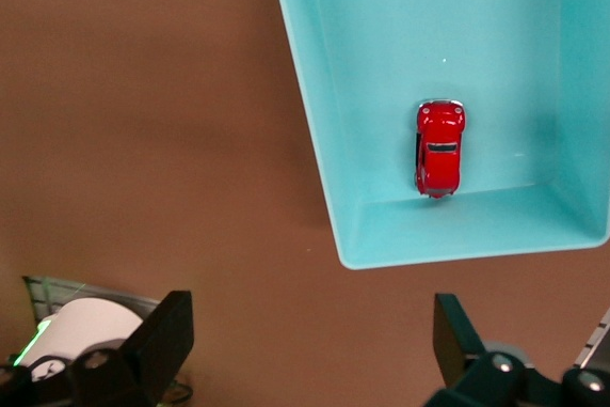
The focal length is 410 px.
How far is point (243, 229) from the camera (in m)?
0.508
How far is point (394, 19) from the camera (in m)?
0.386
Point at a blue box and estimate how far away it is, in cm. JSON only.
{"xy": [488, 1], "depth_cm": 37.3}
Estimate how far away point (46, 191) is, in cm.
51.1
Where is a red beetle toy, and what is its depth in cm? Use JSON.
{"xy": [439, 118], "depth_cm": 39.6}
